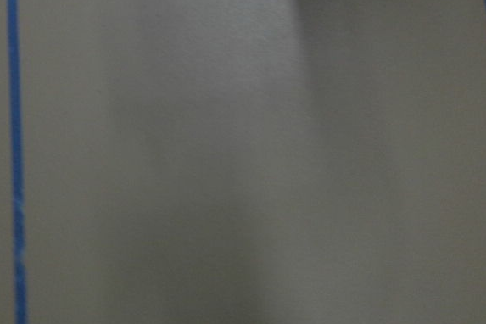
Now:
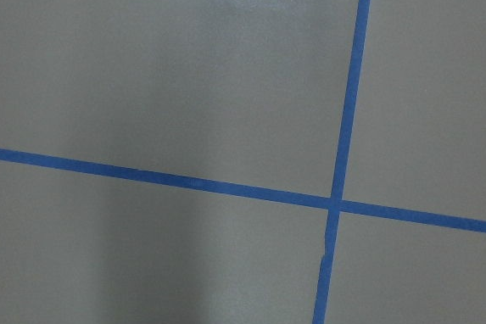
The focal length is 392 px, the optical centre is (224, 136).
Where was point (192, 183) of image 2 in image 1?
out of view
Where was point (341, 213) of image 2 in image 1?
out of view
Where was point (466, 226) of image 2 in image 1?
out of view
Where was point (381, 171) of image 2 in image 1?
out of view
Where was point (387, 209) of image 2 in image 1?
out of view
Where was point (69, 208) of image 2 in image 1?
out of view
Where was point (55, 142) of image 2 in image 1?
out of view
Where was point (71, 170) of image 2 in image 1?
out of view
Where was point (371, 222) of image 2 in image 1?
out of view
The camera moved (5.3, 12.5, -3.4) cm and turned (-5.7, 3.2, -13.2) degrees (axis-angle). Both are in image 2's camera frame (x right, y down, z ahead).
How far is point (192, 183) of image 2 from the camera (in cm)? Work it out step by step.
Same point in image 1: out of view, so can't triangulate
Estimated depth ~ 34.1 cm
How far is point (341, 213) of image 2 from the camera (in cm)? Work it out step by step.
Same point in image 1: out of view, so can't triangulate
Estimated depth ~ 33.9 cm
